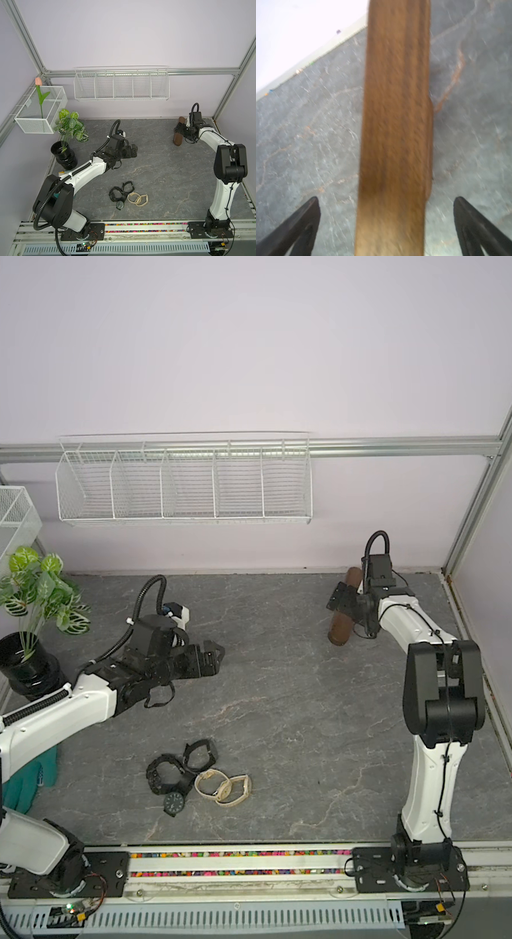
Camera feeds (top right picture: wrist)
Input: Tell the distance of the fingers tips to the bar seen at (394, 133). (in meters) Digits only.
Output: 0.046
